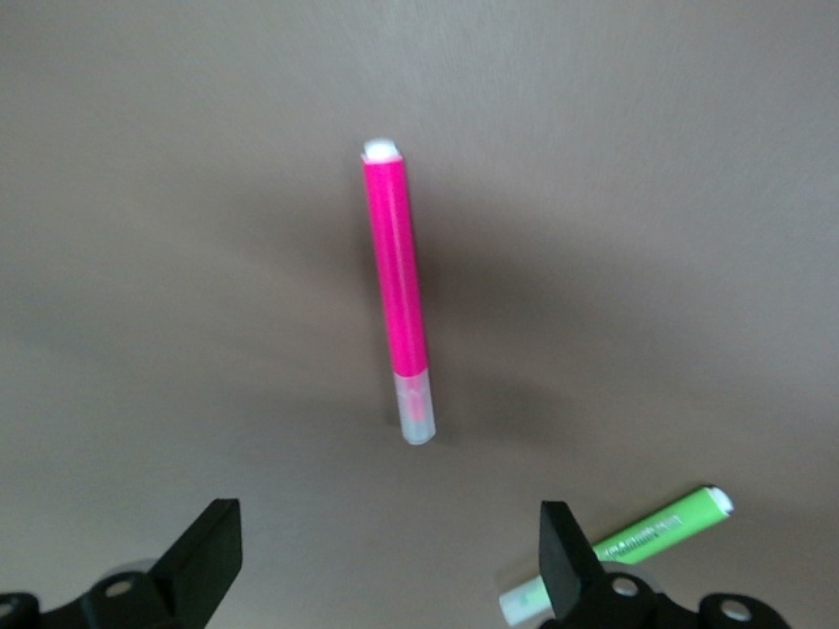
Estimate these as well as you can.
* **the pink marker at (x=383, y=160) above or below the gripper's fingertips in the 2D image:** above
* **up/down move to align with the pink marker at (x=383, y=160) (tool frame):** up 119 mm
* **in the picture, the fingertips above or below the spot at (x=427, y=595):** above
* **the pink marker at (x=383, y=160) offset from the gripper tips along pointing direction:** 36 mm
